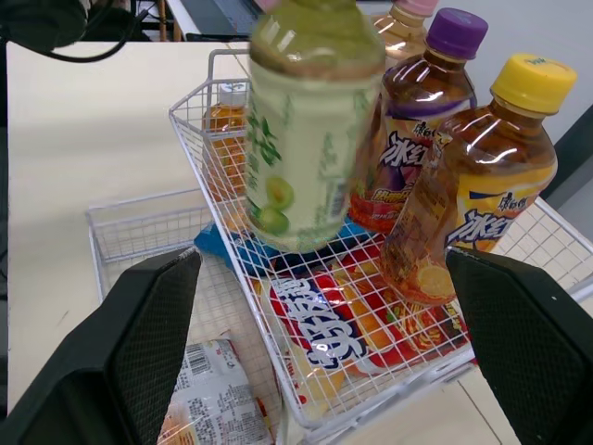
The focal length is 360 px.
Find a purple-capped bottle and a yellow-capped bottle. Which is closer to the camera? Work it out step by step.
Purple-capped bottle: pixel (422, 138), depth ≈ 23.9 cm
Yellow-capped bottle: pixel (482, 184), depth ≈ 19.3 cm
Comparison: 19.3 < 23.9
Closer: yellow-capped bottle
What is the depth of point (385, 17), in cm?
27.0
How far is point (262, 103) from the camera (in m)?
0.17
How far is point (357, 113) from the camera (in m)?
0.17
